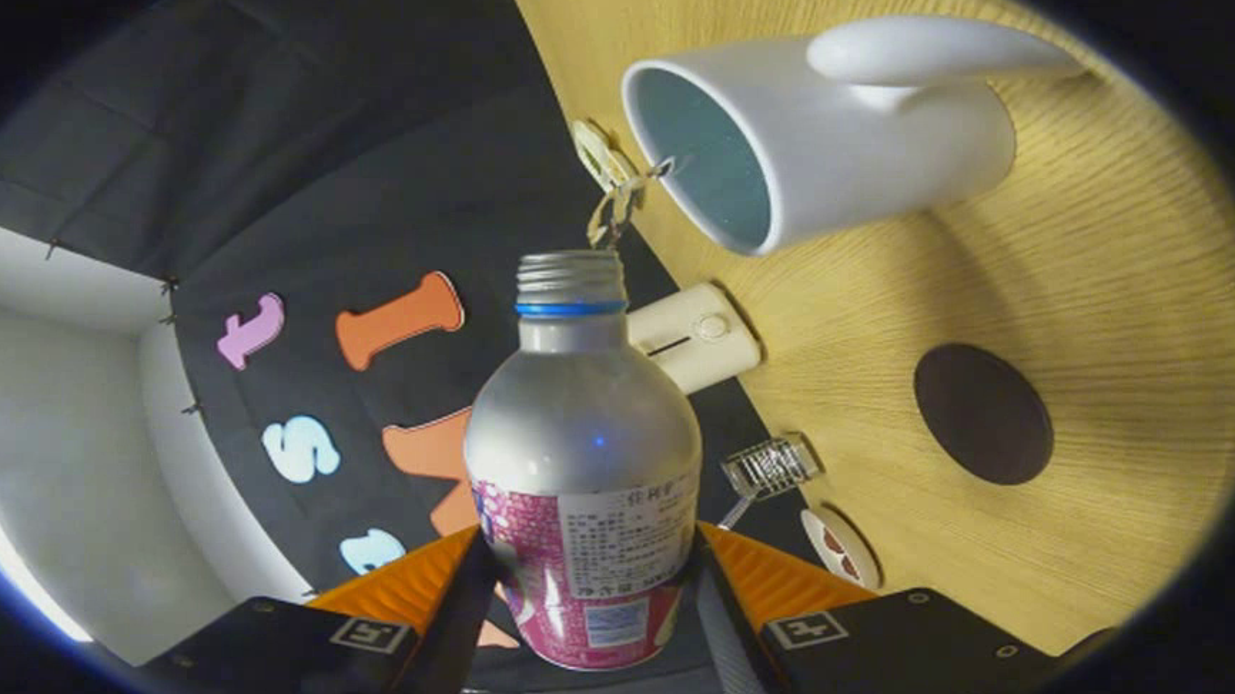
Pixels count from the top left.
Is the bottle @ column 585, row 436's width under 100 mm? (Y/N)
Y
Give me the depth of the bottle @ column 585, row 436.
~10.1 cm
